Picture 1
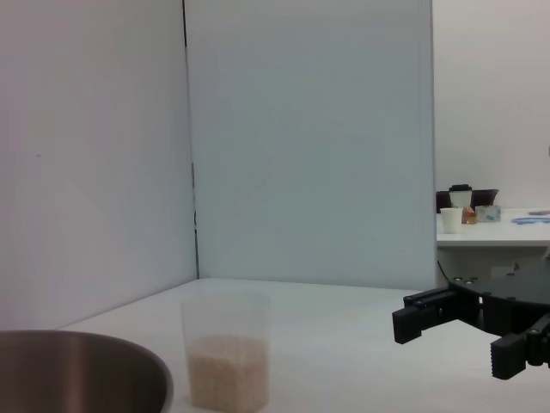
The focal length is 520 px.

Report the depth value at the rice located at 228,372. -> 15.0 inches
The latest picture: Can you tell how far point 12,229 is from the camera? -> 22.6 inches
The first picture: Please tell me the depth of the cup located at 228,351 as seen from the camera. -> 15.1 inches
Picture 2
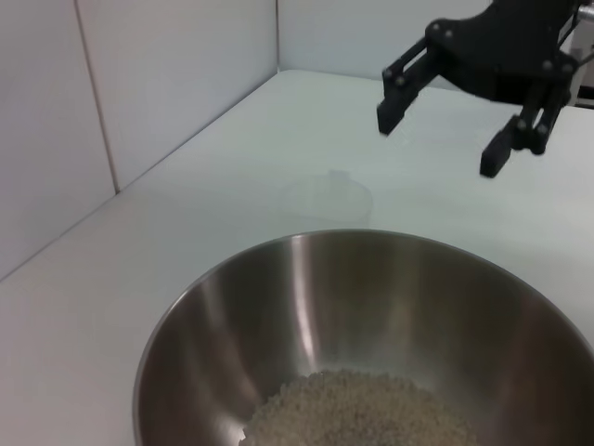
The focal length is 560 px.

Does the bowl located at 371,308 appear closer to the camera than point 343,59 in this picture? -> Yes
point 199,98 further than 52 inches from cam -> No
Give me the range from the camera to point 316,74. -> 32.9 inches
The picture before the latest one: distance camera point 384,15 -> 29.1 inches
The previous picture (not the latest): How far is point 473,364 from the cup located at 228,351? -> 8.9 inches
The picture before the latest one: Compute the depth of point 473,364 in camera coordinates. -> 18.2 inches
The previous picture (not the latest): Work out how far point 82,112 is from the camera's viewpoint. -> 26.2 inches
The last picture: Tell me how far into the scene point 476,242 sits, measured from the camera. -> 19.5 inches
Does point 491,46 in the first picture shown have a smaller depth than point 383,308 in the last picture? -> No
